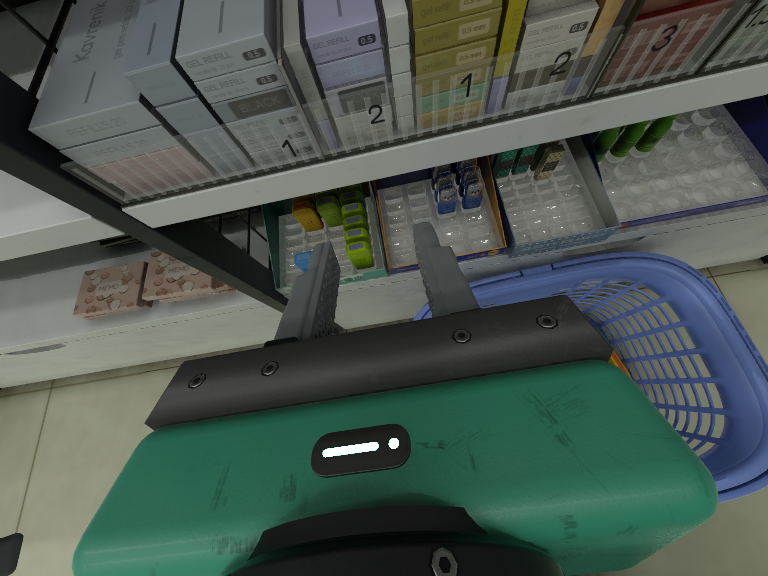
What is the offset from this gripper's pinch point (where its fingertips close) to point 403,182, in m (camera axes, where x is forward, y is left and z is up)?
(0.275, -0.035, 0.137)

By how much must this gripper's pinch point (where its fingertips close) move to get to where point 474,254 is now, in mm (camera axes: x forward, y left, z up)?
(227, -127, 23)

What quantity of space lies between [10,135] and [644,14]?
0.326m

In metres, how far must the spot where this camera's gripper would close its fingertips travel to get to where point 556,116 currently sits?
0.139

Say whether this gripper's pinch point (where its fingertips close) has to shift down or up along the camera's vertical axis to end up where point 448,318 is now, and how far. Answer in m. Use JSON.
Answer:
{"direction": "down", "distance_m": 0.031}

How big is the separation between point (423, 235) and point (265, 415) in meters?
0.105

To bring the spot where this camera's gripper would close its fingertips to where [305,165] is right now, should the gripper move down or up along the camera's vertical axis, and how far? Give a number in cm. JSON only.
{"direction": "up", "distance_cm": 5.7}

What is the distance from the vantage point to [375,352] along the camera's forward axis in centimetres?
7.3

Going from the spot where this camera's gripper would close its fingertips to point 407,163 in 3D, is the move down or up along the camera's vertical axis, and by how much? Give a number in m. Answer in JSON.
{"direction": "up", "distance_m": 0.062}

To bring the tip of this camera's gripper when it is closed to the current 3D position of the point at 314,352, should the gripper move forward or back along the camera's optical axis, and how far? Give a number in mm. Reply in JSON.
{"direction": "back", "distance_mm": 86}

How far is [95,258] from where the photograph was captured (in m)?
0.506

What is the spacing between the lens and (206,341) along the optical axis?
2.012ft

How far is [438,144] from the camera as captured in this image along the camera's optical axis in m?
0.184

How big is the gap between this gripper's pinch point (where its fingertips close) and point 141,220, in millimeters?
182

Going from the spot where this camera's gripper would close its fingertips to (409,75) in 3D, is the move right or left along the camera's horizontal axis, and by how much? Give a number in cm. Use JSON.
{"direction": "right", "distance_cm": 1.9}

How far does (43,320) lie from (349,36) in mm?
670

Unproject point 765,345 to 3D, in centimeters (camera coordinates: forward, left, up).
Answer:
(55.9, -73.8, -11.1)

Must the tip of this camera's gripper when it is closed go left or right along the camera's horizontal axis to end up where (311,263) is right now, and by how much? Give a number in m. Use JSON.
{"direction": "left", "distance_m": 0.031}

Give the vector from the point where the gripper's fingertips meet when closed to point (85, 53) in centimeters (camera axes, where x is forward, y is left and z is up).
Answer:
(0.3, 16.7, 11.3)

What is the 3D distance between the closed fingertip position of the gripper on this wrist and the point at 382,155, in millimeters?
67
